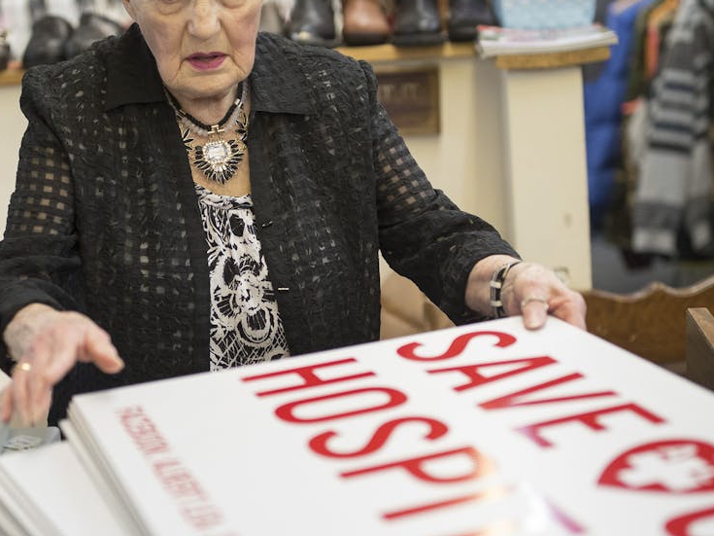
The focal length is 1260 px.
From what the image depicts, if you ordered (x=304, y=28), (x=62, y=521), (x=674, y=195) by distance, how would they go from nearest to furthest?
(x=62, y=521)
(x=304, y=28)
(x=674, y=195)

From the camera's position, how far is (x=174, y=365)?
1.60 m

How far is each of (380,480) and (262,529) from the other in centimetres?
11

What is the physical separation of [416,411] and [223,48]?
62cm

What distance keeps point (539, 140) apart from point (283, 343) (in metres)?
1.53

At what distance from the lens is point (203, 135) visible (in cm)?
165

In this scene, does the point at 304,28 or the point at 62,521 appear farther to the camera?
the point at 304,28

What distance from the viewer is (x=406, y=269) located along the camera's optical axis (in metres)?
1.67

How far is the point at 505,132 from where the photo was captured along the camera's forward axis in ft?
10.1

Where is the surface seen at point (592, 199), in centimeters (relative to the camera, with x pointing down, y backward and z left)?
(-22, -415, -77)

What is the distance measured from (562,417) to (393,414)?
140mm

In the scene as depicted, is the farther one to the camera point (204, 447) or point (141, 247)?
point (141, 247)

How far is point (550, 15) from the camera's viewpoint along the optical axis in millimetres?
2991

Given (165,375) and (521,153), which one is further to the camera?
(521,153)

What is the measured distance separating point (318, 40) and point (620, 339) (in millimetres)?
1253

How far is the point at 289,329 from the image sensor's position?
1625mm

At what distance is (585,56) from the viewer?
116 inches

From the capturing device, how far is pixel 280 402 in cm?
111

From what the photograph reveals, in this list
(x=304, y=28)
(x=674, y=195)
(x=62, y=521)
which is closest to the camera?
(x=62, y=521)

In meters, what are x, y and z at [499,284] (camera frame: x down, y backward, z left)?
(0.02, -1.42, -0.16)

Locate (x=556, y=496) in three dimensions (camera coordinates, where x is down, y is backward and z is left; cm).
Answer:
(16, -90, -14)

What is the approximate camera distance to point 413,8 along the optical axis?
9.79ft

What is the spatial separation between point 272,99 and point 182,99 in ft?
0.39
